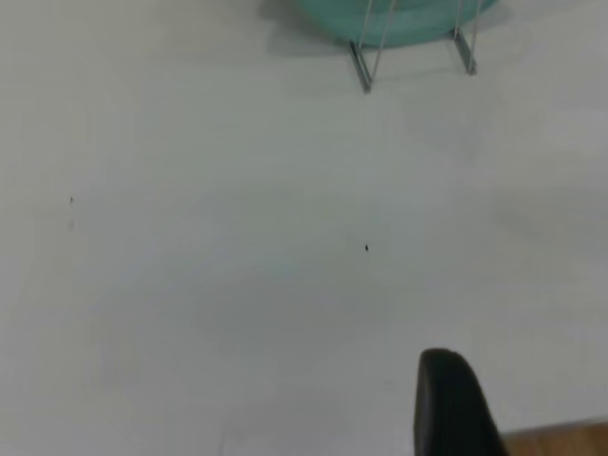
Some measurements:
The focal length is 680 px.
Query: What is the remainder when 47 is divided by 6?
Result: The remainder is 5.
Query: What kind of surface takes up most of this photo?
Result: Most of the photo is a plain, pale white or grey flat surface with a few small dark marks.
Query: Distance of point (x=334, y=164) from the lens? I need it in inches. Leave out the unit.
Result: 20.7
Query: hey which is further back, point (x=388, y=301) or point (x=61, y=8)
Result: point (x=61, y=8)
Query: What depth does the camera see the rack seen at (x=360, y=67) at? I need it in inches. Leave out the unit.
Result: 22.4
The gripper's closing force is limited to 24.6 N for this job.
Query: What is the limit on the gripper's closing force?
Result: The closing force is limited to 24.6 N.
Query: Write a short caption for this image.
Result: A gripper's view of a nearly empty pale surface with a teal dish-like item in a wire stand.
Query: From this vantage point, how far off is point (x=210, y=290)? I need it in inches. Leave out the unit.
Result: 18.9
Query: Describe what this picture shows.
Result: A mostly bare pale surface is seen from above, with part of a teal round object and thin metal wires at the top edge and a dark gripper finger at the bottom.
